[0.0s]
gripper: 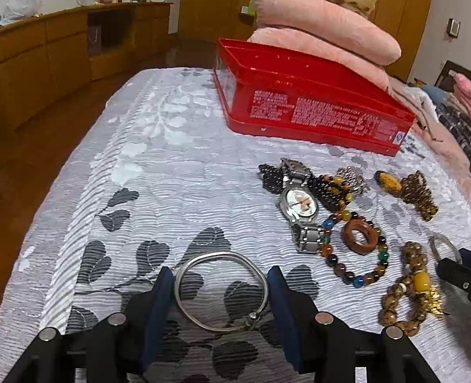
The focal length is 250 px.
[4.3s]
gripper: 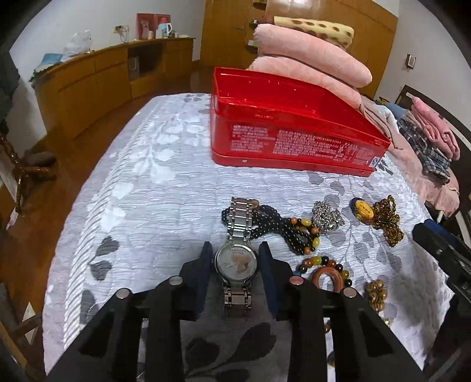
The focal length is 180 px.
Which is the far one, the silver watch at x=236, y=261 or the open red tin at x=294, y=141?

open red tin

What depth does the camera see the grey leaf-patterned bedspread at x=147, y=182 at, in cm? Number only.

15.7

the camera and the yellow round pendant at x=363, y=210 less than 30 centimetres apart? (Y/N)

Y

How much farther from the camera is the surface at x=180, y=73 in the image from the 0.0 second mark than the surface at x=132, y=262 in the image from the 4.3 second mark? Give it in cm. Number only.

26.4

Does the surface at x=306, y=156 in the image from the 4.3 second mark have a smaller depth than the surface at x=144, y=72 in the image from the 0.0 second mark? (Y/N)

Y

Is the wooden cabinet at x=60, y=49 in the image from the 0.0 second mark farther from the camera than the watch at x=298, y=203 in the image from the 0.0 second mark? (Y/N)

Y

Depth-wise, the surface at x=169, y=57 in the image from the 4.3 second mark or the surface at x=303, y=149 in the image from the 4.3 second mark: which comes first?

surface at x=303, y=149 in the image from the 4.3 second mark

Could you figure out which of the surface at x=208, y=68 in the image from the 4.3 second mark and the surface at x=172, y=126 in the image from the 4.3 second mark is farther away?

surface at x=208, y=68 in the image from the 4.3 second mark

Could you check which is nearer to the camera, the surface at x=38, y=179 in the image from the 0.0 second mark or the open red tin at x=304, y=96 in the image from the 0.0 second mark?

open red tin at x=304, y=96 in the image from the 0.0 second mark

